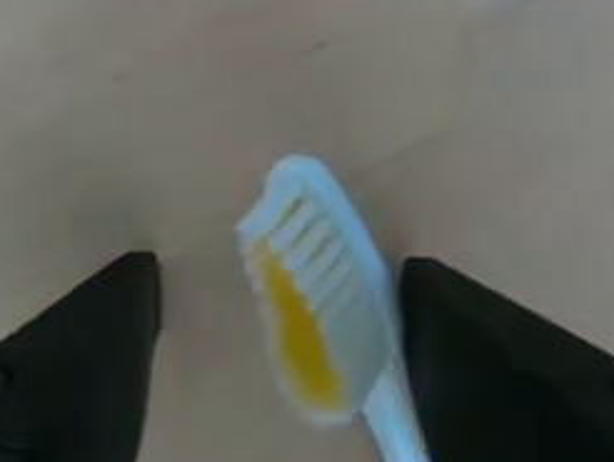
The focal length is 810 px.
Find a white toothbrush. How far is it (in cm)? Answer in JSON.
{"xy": [318, 265], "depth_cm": 10.0}
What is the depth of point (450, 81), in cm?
9.9
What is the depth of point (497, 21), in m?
0.098
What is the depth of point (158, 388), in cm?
10.5
